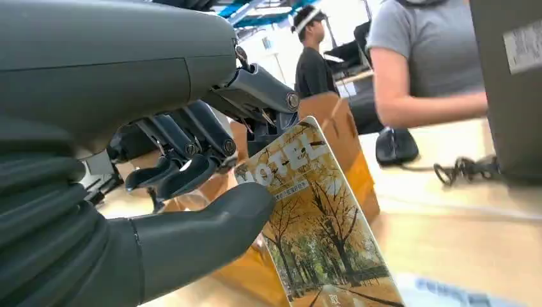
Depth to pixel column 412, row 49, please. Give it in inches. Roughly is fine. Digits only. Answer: 24
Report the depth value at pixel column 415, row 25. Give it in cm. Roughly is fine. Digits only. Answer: 59
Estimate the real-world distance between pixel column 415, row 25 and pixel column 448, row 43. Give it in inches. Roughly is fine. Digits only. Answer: 3
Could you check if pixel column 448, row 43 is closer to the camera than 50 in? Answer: yes
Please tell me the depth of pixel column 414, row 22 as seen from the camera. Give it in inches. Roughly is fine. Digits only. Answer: 23
